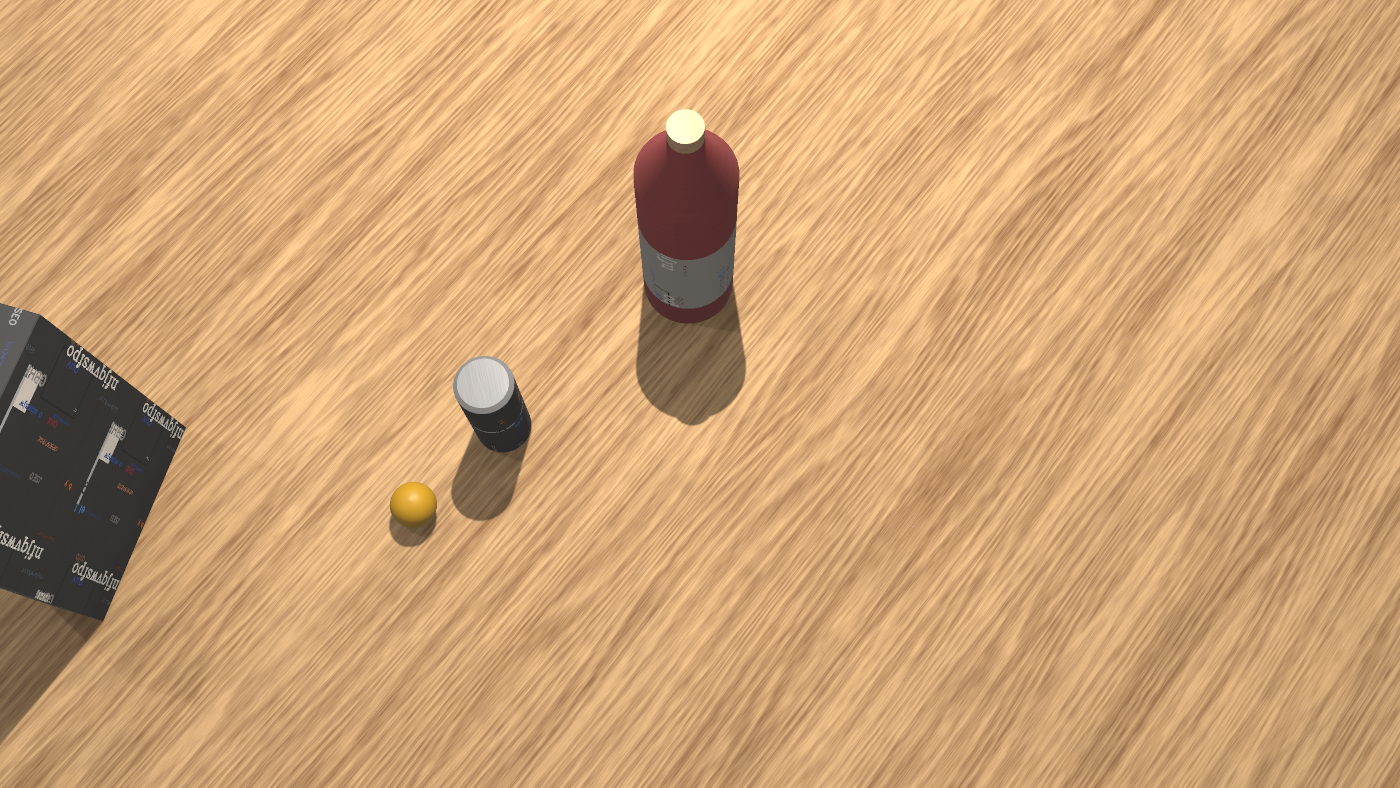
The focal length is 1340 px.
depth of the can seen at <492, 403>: 1.15 m
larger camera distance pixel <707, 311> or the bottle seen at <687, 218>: pixel <707, 311>
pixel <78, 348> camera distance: 1.06 m
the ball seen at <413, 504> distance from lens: 1.21 m
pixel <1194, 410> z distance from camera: 1.29 m
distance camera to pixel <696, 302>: 1.26 m
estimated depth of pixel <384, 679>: 1.21 m
